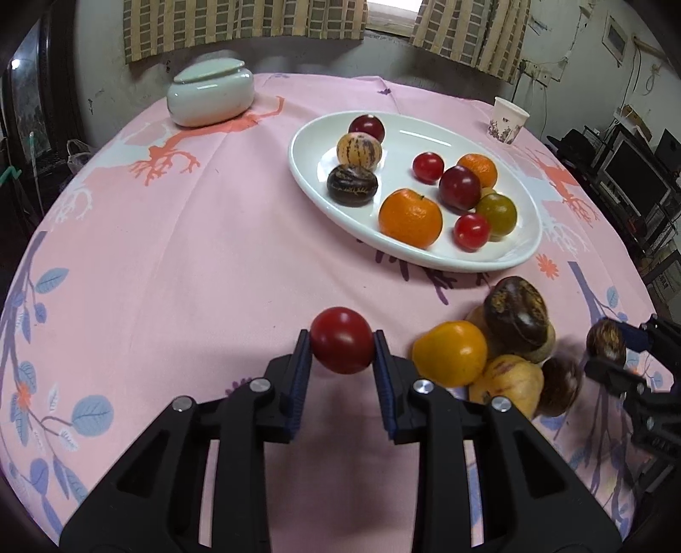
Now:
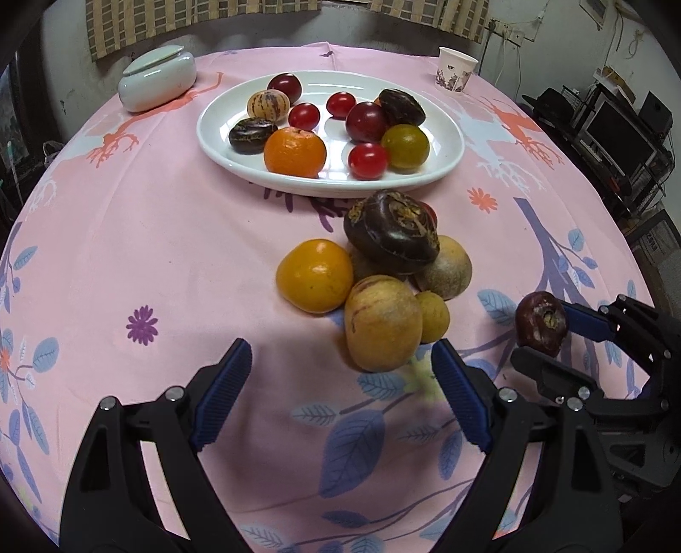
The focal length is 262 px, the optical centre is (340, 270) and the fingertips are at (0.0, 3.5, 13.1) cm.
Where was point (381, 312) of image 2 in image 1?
[522, 390]
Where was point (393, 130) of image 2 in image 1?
[485, 198]
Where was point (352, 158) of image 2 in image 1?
[461, 230]
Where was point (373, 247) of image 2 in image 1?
[514, 335]
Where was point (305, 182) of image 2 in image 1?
[428, 255]
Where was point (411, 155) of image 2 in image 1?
[506, 226]
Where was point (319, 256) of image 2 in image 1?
[463, 340]
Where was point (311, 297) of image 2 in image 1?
[461, 378]
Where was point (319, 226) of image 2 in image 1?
[436, 299]
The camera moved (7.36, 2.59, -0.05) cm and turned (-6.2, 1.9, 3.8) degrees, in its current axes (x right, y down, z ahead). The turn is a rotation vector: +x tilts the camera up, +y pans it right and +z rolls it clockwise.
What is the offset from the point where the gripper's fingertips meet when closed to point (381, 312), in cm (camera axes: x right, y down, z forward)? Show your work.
In image 1: (522, 390)
Lens distortion: too large to triangulate
Depth by eye ≈ 10.6 cm
Right of the camera = (x - centre x) * depth / focal length = (381 - 340) * 10.6 / 262 = 1.7 cm
Down from the camera = (y - centre y) * depth / focal length = (312 - 270) * 10.6 / 262 = 1.7 cm
Offset = (right, down, depth) - fingertips = (1.7, 1.7, 10.6) - (0.0, 3.5, 13.1) = (1.7, -1.8, -2.5) cm
Is that point where the fingertips would close? no
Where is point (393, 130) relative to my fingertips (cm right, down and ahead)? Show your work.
In image 1: (485, 198)
Lens distortion: too large to triangulate
Depth by eye ≈ 18.2 cm
Right of the camera ≈ 4.1 cm
Down from the camera ≈ -11.0 cm
Offset = (right, down, depth) - fingertips = (4.1, -11.0, 18.2) - (0.0, 3.5, 13.1) = (4.1, -14.5, 5.1) cm
Is that point where the fingertips would close? no
